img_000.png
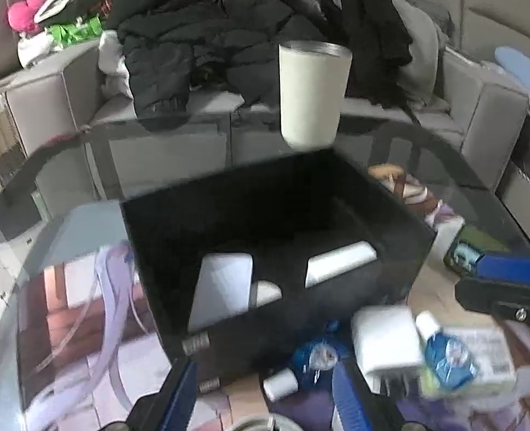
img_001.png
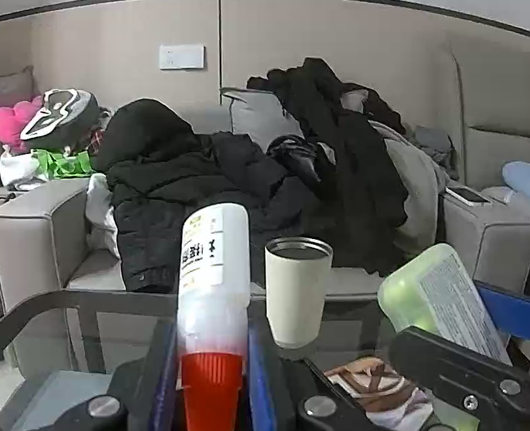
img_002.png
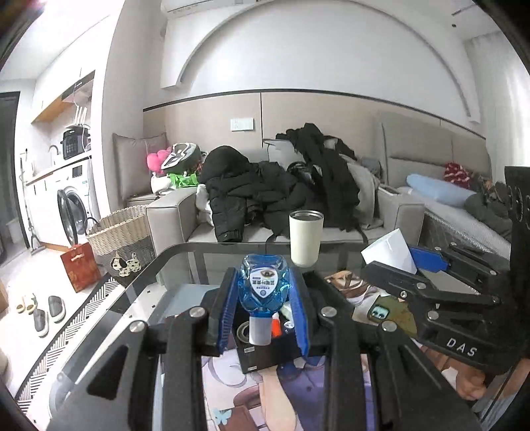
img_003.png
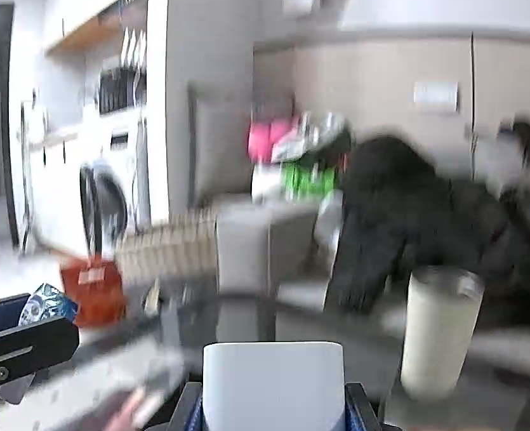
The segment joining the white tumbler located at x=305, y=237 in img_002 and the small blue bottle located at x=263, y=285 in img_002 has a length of 371 mm.
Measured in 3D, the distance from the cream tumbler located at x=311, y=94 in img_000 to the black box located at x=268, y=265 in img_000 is 214 mm.
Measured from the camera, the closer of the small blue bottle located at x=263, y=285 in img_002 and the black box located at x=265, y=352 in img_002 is the small blue bottle.
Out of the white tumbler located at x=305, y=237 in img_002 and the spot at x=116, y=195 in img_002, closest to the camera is the white tumbler located at x=305, y=237 in img_002.
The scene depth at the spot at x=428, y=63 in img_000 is 809 mm.
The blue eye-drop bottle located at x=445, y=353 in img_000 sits 167 mm from the camera.
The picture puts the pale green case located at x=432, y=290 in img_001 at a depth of 139 mm.
